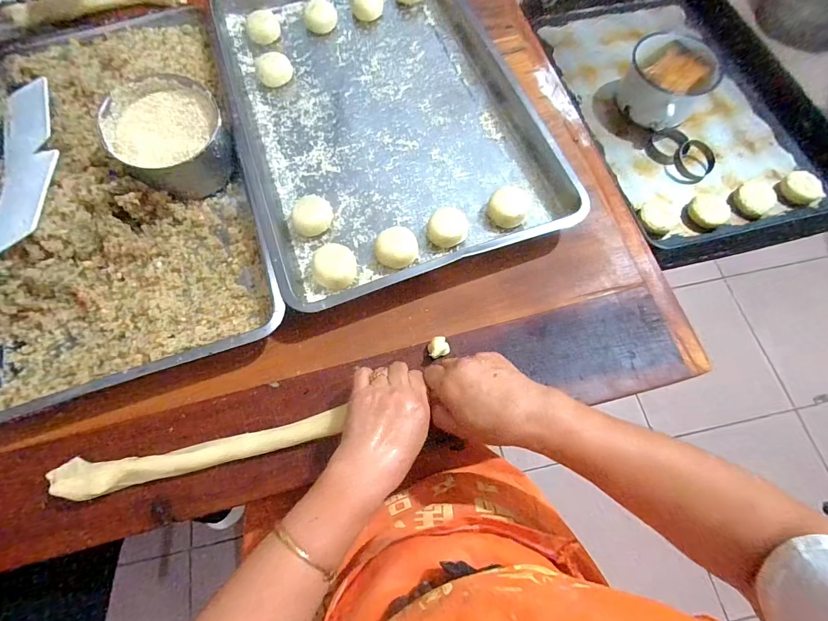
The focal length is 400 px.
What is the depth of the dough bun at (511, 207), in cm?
51.6
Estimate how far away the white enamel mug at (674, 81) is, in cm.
70.4
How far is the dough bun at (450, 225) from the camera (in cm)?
50.9
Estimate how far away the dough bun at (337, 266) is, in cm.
48.6
